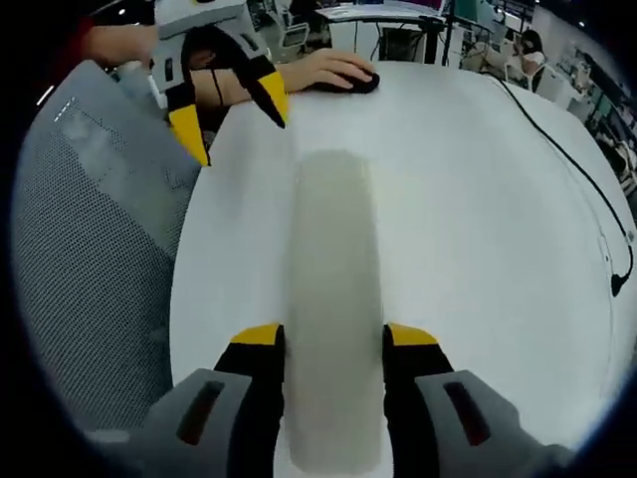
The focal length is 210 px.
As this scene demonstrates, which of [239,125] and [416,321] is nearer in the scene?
[416,321]

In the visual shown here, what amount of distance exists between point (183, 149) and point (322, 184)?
198mm

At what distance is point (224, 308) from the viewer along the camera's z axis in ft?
0.48

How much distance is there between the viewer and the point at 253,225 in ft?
0.58

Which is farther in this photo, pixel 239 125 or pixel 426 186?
pixel 239 125

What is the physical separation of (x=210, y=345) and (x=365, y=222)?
16.2cm

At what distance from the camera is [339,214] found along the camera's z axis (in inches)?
6.67

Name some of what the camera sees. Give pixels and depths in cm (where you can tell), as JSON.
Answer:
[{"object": "case", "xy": [333, 249], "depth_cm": 15.6}, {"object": "grey mesh chair", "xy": [90, 249]}]

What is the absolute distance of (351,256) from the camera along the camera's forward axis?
152 mm

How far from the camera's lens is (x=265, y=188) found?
7.57 inches

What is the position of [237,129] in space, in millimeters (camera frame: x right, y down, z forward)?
(-130, -145, 251)

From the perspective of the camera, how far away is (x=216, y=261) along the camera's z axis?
0.542ft

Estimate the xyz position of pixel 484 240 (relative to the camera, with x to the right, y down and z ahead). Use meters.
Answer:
(0.130, 0.006, 0.143)

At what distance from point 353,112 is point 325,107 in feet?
0.13

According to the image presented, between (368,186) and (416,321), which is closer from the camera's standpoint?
(416,321)

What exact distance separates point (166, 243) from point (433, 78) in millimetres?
491

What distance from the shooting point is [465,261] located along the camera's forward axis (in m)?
0.14

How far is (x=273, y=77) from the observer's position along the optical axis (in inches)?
5.18
